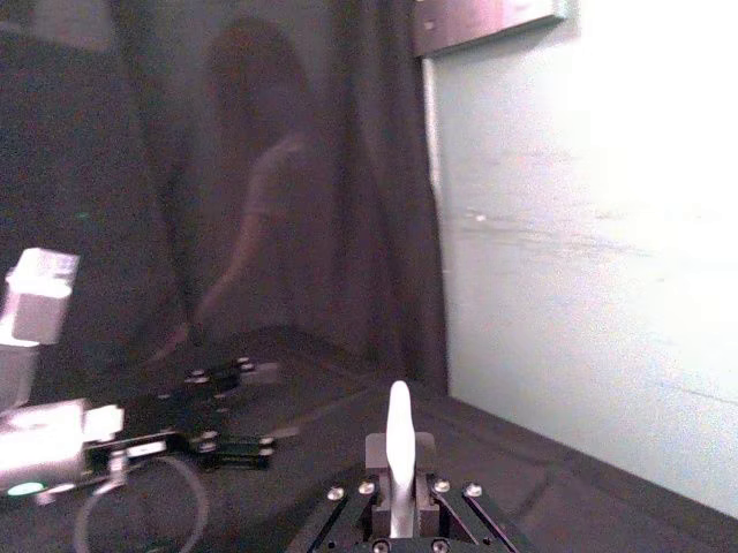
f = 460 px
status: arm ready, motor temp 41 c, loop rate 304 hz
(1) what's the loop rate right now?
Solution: 304 hz
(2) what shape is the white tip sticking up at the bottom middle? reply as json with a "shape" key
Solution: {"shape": "long and narrow with a rounded end"}
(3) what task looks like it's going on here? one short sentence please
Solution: no clear task is visible, just a robot arm and a gripper over a dark, mostly empty surface.
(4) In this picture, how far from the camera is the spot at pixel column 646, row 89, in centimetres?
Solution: 58.5 cm
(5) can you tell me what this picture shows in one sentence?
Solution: a wrist camera view of a gripper over a dark cloth-covered surface, with a white and black robot arm on the left, dark curtains behind, a faint person-like figure seen through them, and a pale wall on the right.
